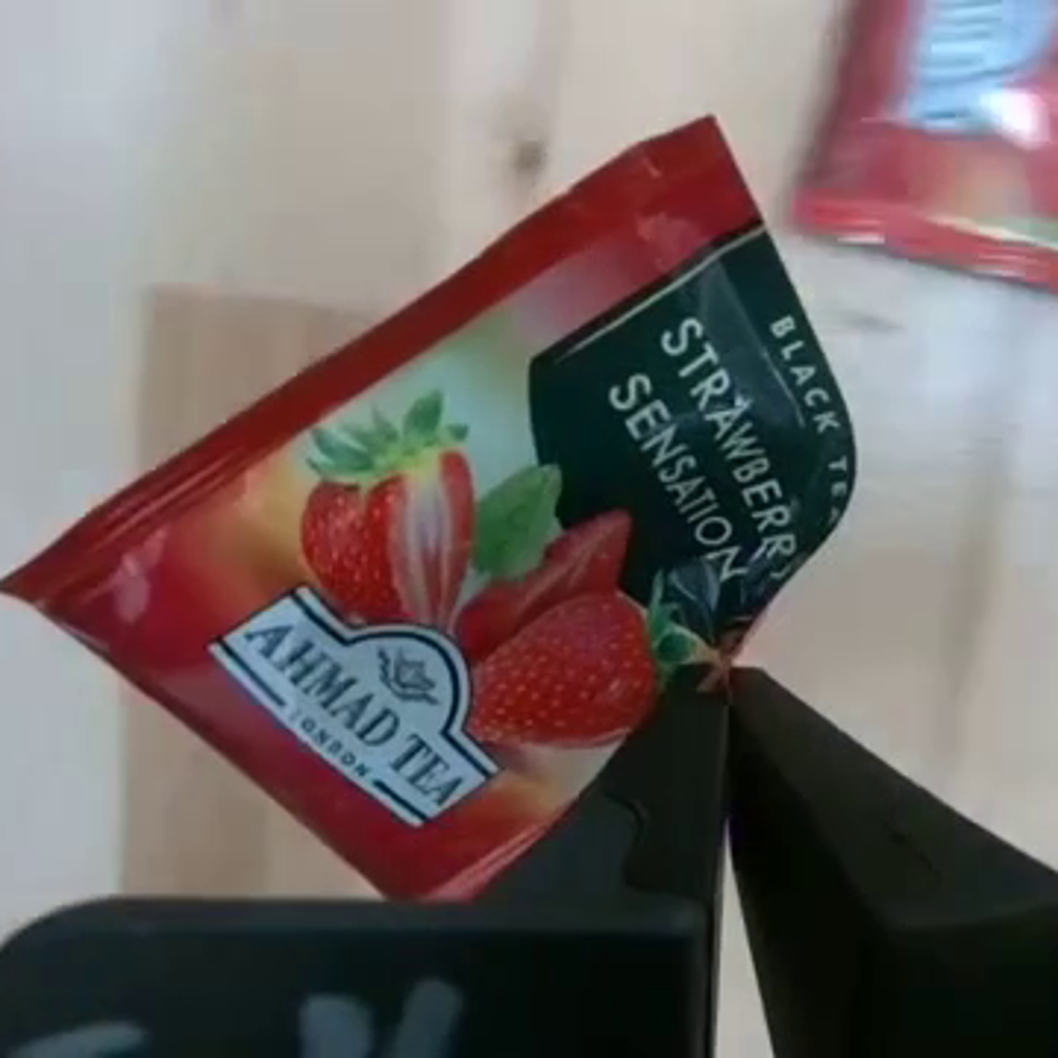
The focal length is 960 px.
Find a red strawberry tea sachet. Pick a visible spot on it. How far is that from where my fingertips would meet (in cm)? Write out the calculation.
Where the fingertips would meet: at (721, 697), depth ≈ 10.9 cm
Red strawberry tea sachet: at (456, 674), depth ≈ 9.8 cm
Ahead = object depth − fingertip depth = 9.8 − 10.9 = -1.1 cm
Right of the fingertips ≈ -2.8 cm
Down from the fingertips ≈ -0.4 cm
Distance = √(ahead² + right² + down²) = √((-1.1)² + (-2.8)² + (-0.4)²) = 3.0 cm
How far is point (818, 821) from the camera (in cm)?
7.0
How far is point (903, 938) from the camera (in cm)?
5.4
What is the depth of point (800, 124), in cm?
13.6
